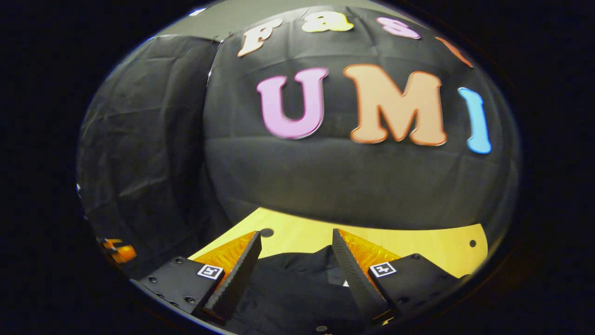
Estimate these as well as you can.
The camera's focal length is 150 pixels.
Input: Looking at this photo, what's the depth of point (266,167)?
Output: Its depth is about 0.664 m.
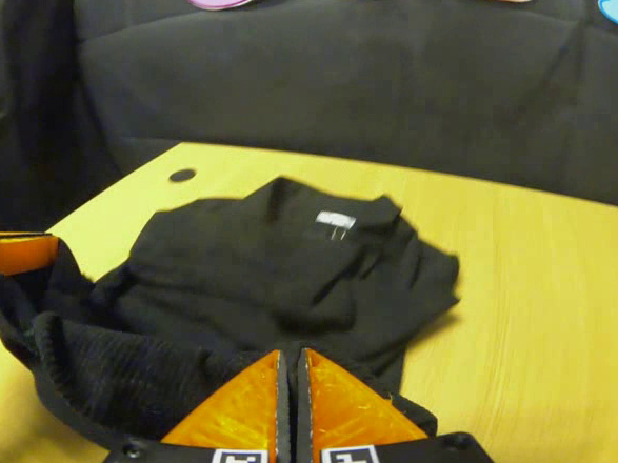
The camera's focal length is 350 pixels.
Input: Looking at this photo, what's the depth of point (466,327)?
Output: Its depth is about 0.285 m.
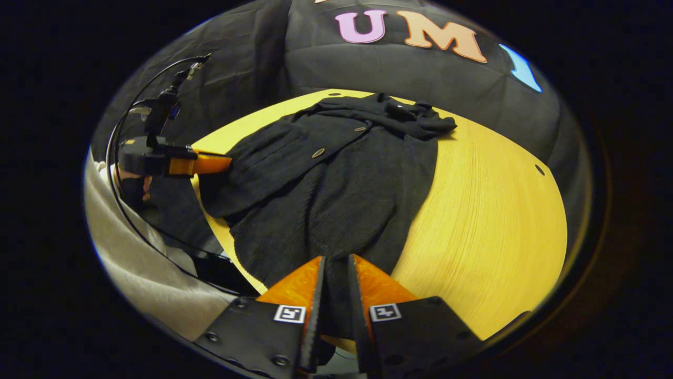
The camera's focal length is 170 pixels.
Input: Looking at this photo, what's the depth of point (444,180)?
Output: Its depth is about 0.219 m.
